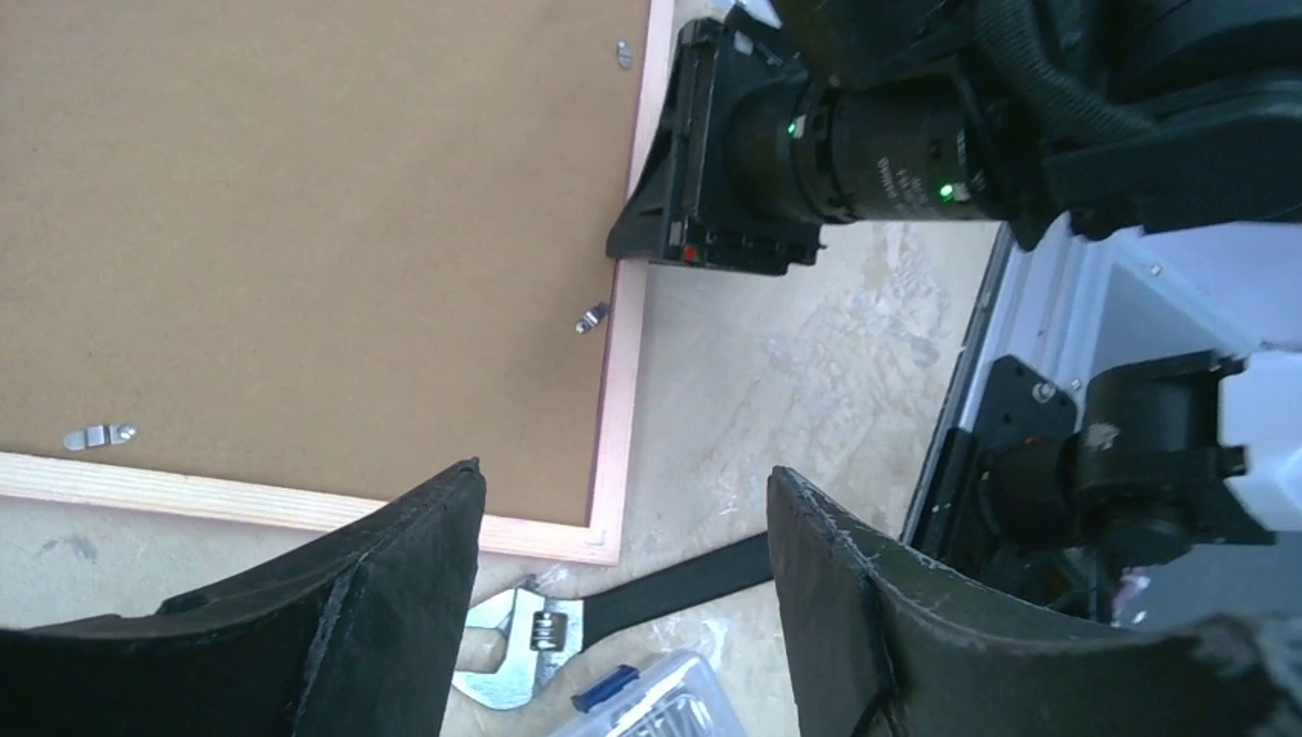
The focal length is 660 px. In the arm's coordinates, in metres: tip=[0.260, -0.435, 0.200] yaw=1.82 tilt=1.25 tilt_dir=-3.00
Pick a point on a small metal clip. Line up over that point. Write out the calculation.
Small metal clip: pixel (97, 436)
Going straight down, the gripper lands at: (525, 566)
Error right in the image: about -0.173 m
Error up in the image: about 0.041 m
Image right, in the arm's axes = (cos(yaw), sin(yaw)) = (cos(1.82), sin(1.82)) = (-0.247, 0.969)
Image up, in the arm's axes = (-sin(yaw), cos(yaw)) = (-0.969, -0.247)
Move = error right * image right + error up * image up = -0.173 * (-0.247, 0.969) + 0.041 * (-0.969, -0.247) = (0.003, -0.178) m
New position = tip + move = (0.260, -0.435) + (0.003, -0.178) = (0.263, -0.613) m
Distance to move = sqrt(0.003^2 + (-0.178)^2) = 0.178 m
Already lined up (within 0.02 m)? 0.178 >= 0.02, so no
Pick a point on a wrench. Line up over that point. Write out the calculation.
Wrench: pixel (548, 628)
Going straight down, the gripper lands at: (525, 566)
Error right in the image: about 0.011 m
Error up in the image: about -0.027 m
Image right, in the arm's axes = (cos(yaw), sin(yaw)) = (cos(1.82), sin(1.82)) = (-0.247, 0.969)
Image up, in the arm's axes = (-sin(yaw), cos(yaw)) = (-0.969, -0.247)
Move = error right * image right + error up * image up = 0.011 * (-0.247, 0.969) + (-0.027) * (-0.969, -0.247) = (0.023, 0.017) m
New position = tip + move = (0.260, -0.435) + (0.023, 0.017) = (0.283, -0.418) m
Distance to move = sqrt(0.023^2 + 0.017^2) = 0.029 m
Already lined up (within 0.02 m)? 0.029 >= 0.02, so no
